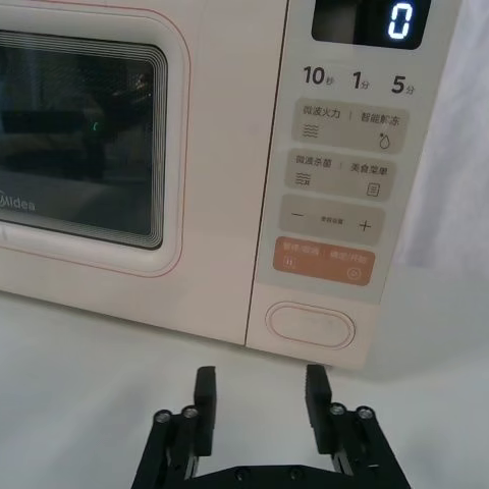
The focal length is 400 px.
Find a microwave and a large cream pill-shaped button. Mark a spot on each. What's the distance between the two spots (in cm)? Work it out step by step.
Microwave: pixel (194, 167), depth: about 24.0 cm
Large cream pill-shaped button: pixel (300, 323), depth: about 26.3 cm
Offset across the image: about 11.8 cm
Depth offset = 26.3 - 24.0 = 2.3 cm
Distance = sqrt(offset across the image^2 + depth offset^2) = sqrt(11.8^2 + 2.3^2) = 12.0 cm
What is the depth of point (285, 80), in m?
0.211
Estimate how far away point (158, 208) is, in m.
0.259
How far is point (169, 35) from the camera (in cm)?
21.5
